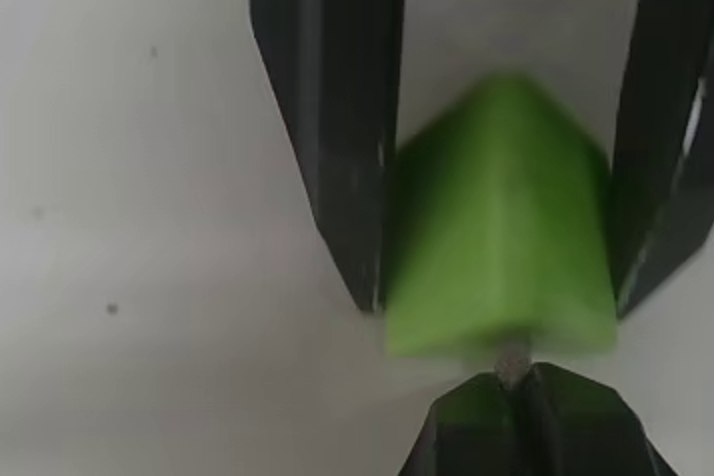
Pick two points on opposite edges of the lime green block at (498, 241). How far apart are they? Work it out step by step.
Physical size ~ 2.9 cm
Opposite edges: (495, 77), (501, 341)
Size in the image = sqrt((501 - 495)**2 + (341 - 77)**2) = 264 px
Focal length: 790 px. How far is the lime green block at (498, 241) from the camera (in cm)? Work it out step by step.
Depth = focal length * physical size / size in the image = 790 * 2.9 / 264 = 8.7 cm
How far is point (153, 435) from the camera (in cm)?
10.3
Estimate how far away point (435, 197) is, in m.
0.095
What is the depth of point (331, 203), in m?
0.086
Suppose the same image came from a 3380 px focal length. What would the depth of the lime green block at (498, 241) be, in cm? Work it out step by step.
Depth = focal length * physical size / size in the image = 3380 * 2.9 / 264 = 37.1 cm
